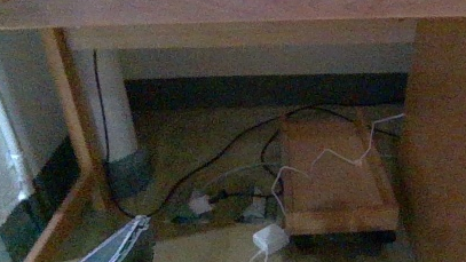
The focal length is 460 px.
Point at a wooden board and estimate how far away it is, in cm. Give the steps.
Pixel: (345, 196)
Opposite edges: (283, 178), (384, 173)
Size in pixels = sqrt((384 - 283)^2 + (178 - 173)^2) = 101 px
Real size ≈ 25.6 cm
Depth = focal length * real size / size in pixels = 460 * 25.6 / 101 = 116.6 cm
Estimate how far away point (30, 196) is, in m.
1.05
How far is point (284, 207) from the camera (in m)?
1.06
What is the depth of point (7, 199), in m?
0.99
